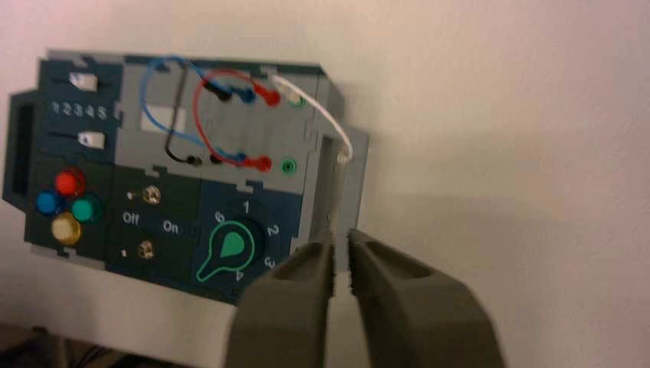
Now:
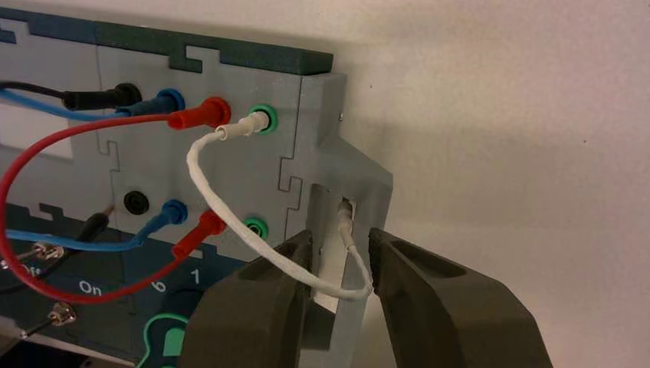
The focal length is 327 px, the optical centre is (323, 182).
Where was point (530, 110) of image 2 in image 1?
[459, 116]
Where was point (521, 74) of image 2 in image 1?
[449, 95]
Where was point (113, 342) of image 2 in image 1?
[176, 272]
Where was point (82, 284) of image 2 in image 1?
[165, 224]
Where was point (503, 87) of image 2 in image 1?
[440, 102]
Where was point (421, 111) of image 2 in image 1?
[392, 120]
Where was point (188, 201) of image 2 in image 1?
[248, 153]
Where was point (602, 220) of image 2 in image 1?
[520, 186]
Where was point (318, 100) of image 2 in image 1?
[327, 88]
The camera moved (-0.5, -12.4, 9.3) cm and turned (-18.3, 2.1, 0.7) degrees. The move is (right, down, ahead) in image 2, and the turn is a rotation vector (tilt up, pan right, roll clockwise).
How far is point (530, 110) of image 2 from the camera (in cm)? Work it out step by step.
In image 1: (459, 116)
Lens distortion: small
With the camera's turn undone = (459, 116) rotated by (18.3, -2.1, -0.7) degrees = (460, -4)
Parallax in y = -4 - 110 = -114 px
Pixels from centre = -4 - 182 = -186 px
Depth = (focal length * move down - pixels from centre * move ahead) / parallax = (327 * (-12.4) - (-186) * 9.3) / (-114) = (-4054.8 - (-1729.8)) / (-114) = -2325 / (-114) = 20.4 cm
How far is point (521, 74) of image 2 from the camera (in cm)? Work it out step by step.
In image 1: (449, 95)
Lens distortion: small
With the camera's turn undone = (449, 95) rotated by (18.3, -2.1, -0.7) degrees = (452, -31)
Parallax in y = -31 - 74 = -105 px
Pixels from centre = -31 - 182 = -213 px
Depth = (focal length * move down - pixels from centre * move ahead) / parallax = (327 * (-12.4) - (-213) * 9.3) / (-105) = (-4054.8 - (-1980.9)) / (-105) = -2073.9 / (-105) = 19.8 cm
